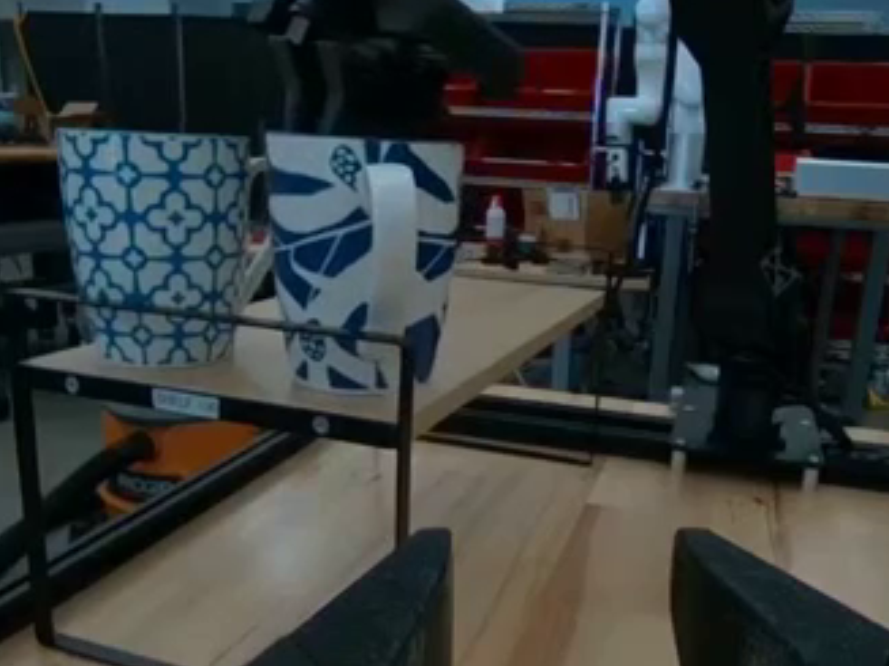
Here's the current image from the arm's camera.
Please check if the blue-and-white patterned mug @ column 156, row 194's width goes beyond 4 cm. Answer yes or no.
yes
